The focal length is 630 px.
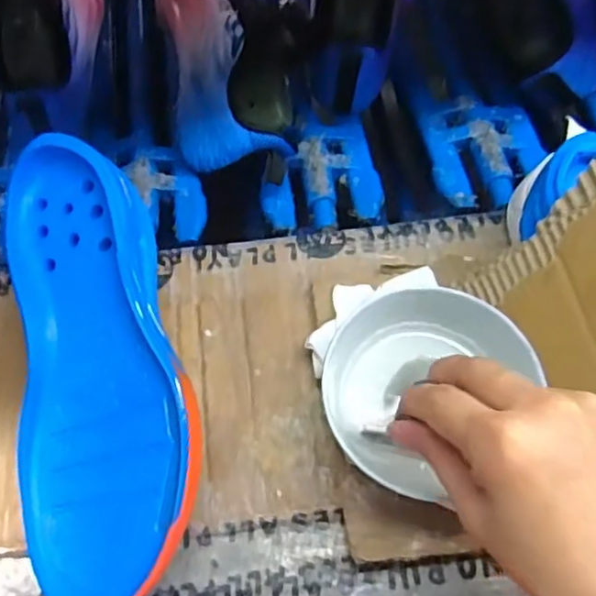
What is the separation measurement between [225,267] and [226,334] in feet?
0.157

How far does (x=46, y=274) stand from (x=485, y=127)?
1.180 feet

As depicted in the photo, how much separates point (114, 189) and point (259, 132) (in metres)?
0.145

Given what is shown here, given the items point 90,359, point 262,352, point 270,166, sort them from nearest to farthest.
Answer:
point 90,359, point 262,352, point 270,166

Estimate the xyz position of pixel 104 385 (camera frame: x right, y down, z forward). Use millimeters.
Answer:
(-108, 49, 348)

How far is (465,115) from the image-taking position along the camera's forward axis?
0.534 meters

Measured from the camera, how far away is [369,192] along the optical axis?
1.656 ft

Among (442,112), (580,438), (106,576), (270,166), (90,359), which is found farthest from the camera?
(442,112)

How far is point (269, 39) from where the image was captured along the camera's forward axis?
48.0 cm

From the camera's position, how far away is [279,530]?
37.0 cm

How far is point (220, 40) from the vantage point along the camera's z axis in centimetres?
48.4

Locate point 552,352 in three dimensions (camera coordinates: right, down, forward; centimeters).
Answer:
(13.3, 2.8, 34.7)

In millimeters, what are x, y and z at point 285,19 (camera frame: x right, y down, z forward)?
(-10, -221, 491)

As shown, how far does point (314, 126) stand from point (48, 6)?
23.3cm

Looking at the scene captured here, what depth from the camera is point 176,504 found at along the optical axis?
316 mm

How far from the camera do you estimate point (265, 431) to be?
385 millimetres

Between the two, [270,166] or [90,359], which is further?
[270,166]

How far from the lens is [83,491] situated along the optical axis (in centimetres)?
33.2

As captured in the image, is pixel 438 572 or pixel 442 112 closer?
pixel 438 572

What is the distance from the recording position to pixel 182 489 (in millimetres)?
319

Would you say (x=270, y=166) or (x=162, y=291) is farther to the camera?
(x=270, y=166)

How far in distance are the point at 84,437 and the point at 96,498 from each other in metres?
0.032

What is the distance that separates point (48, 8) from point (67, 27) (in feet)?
0.076
